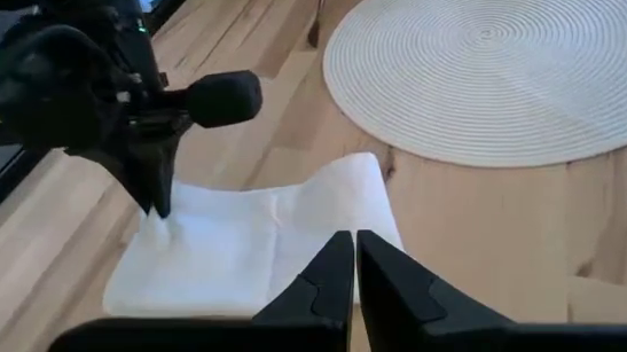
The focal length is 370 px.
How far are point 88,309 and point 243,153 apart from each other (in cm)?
20.8

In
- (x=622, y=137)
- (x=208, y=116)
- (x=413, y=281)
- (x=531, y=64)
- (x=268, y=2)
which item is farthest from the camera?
(x=268, y=2)

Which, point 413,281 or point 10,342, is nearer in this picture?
point 413,281

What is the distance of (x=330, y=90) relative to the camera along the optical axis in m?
0.443

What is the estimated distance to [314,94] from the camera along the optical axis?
17.46 inches

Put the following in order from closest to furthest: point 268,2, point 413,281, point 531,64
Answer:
point 413,281 → point 531,64 → point 268,2

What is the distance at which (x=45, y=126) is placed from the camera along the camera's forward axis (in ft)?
0.651

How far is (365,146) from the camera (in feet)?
1.234

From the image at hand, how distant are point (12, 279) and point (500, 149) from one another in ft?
1.623

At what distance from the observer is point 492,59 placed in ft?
1.381

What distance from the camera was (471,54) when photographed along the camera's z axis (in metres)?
0.432

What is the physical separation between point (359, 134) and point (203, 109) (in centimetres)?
18.5

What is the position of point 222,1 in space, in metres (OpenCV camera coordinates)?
(-0.161, -0.308, 0.661)

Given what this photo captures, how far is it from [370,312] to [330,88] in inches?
15.16

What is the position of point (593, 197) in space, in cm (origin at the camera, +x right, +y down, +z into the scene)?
(22.1, 1.7, 29.2)

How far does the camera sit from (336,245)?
0.092 metres

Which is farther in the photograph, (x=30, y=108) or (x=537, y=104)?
(x=537, y=104)

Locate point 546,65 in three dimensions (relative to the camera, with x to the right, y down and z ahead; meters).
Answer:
(0.247, -0.117, 0.396)

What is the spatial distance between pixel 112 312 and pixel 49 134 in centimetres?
17.4

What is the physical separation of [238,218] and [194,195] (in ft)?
0.213

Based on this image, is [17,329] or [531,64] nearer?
[17,329]

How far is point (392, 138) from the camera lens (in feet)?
1.229

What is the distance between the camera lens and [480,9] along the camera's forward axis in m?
0.485
